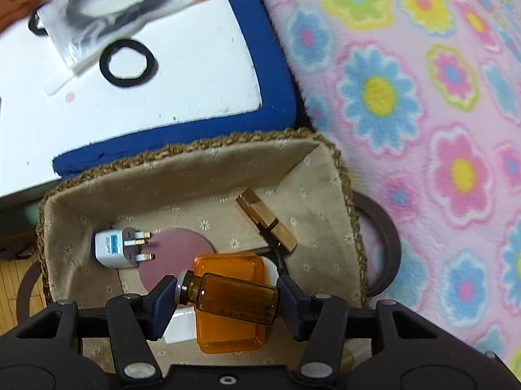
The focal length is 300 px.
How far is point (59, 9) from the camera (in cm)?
22.7
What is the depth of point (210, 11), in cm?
25.3
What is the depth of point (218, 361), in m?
0.271
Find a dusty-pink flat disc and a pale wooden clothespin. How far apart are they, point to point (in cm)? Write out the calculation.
Dusty-pink flat disc: at (182, 247), depth ≈ 27.9 cm
Pale wooden clothespin: at (266, 224), depth ≈ 27.7 cm
Difference across the image ≈ 8.1 cm
Depth difference = 27.9 − 27.7 = 0.2 cm
Straight-line distance = √(difference across the image² + depth difference²) = √(8.1² + 0.2²) = 8.1 cm
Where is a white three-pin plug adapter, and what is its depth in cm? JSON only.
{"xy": [114, 247], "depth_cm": 24.3}
